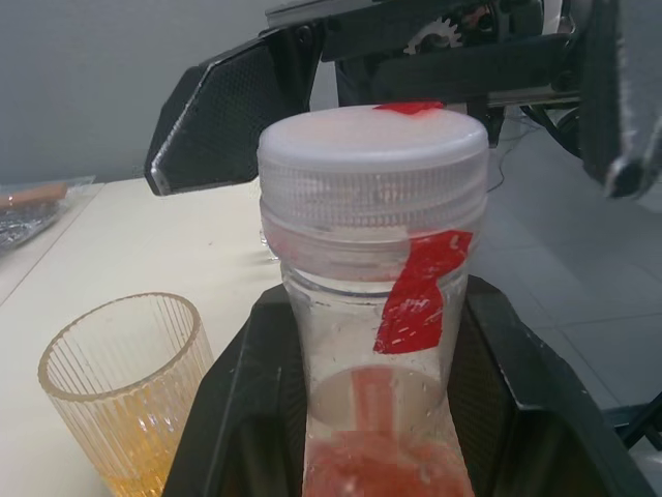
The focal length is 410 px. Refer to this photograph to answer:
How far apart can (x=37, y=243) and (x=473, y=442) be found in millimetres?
541

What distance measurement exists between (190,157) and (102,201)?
57.0 cm

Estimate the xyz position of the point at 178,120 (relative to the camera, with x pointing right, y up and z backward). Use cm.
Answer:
(-2.7, 2.2, -7.2)

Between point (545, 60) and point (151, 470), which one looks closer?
point (545, 60)

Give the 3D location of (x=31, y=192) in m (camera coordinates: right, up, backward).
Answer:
(-0.385, 0.070, -0.520)

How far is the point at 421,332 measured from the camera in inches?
2.43

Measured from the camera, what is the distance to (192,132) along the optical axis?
0.074 m

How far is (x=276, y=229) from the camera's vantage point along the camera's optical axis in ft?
0.197

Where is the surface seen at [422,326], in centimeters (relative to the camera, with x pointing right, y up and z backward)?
(1.4, -1.2, -6.1)

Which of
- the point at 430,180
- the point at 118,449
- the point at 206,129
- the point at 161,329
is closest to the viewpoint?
the point at 430,180

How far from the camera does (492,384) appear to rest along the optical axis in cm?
5.9

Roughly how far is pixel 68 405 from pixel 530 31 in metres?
0.195

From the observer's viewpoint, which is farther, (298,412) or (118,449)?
(118,449)

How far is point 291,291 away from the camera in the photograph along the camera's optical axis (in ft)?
0.216

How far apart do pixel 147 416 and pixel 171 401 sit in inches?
0.41

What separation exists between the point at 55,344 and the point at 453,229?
0.642 ft

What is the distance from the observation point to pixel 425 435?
0.075 metres

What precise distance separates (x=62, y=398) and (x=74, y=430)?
20 millimetres

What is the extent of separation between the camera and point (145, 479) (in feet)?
0.586

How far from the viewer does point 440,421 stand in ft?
0.247

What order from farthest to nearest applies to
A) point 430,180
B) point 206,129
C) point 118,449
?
point 118,449 → point 206,129 → point 430,180

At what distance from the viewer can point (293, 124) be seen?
65 millimetres
